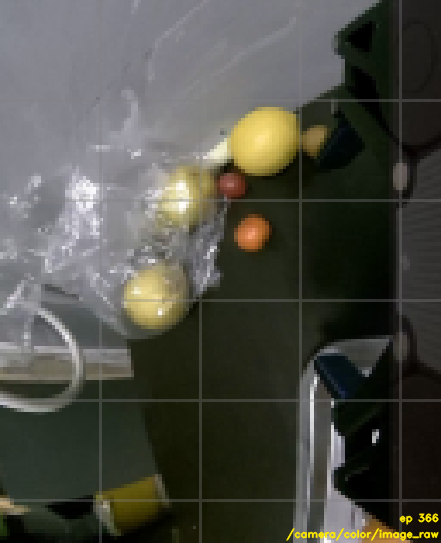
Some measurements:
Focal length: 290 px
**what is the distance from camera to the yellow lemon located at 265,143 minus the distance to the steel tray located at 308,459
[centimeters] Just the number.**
3.4

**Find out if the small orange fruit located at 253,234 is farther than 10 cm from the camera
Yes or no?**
Yes.

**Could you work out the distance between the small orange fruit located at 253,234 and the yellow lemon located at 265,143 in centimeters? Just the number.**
7.0

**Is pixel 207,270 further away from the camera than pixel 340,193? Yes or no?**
Yes.

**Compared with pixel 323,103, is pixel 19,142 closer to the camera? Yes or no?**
Yes.

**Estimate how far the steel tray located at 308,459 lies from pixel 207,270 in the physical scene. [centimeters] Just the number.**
17.9

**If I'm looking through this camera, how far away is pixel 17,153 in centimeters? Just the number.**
20.1

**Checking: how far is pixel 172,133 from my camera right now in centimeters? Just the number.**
24.0

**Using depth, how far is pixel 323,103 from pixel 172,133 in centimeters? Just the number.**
14.3

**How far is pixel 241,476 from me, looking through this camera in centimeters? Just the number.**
20.9

